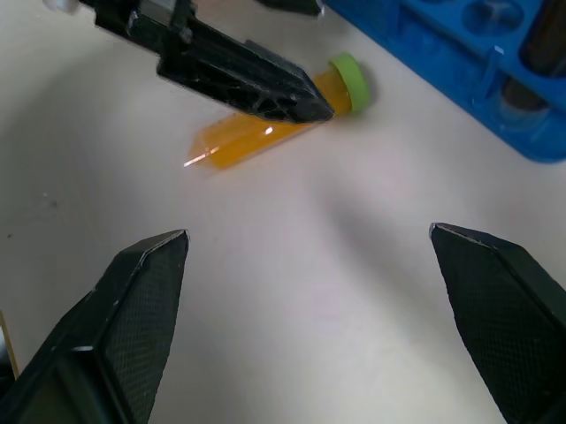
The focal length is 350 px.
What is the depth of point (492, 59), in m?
0.172
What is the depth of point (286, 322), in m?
0.181
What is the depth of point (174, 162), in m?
0.232
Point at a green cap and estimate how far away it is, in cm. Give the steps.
Pixel: (345, 62)
Edges: (340, 55), (364, 107)
Apparent size = sqrt((364 - 340)^2 + (107 - 55)^2) = 57 px
Real size ≈ 3.3 cm
Distance from the camera = focal length * real size / apparent size = 350 * 3.3 / 57 = 20.3 cm
